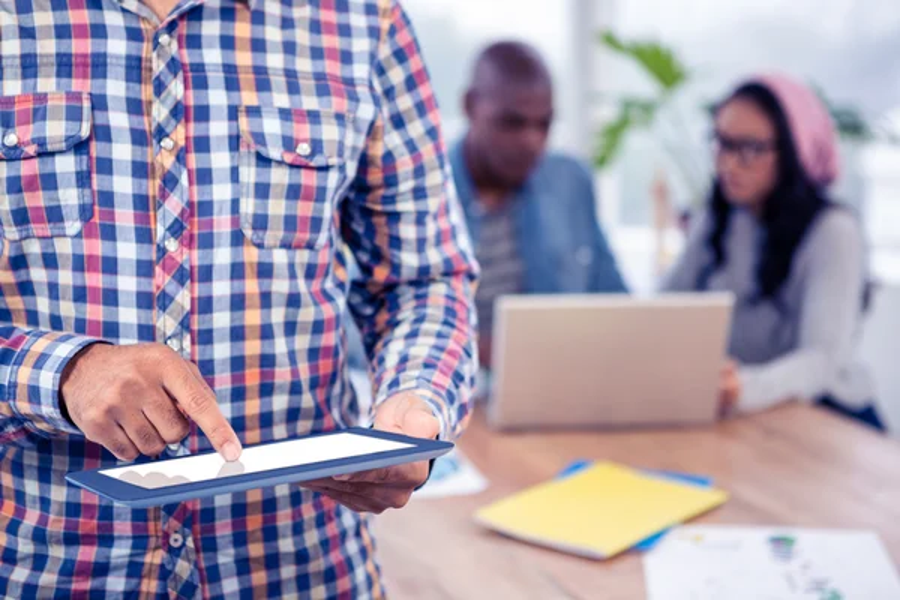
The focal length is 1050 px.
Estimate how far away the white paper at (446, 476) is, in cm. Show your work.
Edges: (415, 491), (486, 488)
Real size ≈ 12.2 cm
Size in the image = √((486 − 415)² + (491 − 488)²) = 71 px
Depth = focal length × real size ÷ size in the image = 1050 × 12.2 ÷ 71 = 180.4 cm
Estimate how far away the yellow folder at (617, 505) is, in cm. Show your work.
Edges: (475, 520), (727, 495)
Real size ≈ 39.9 cm
Size in the image = √((727 − 475)² + (520 − 495)²) = 253 px
Depth = focal length × real size ÷ size in the image = 1050 × 39.9 ÷ 253 = 165.6 cm
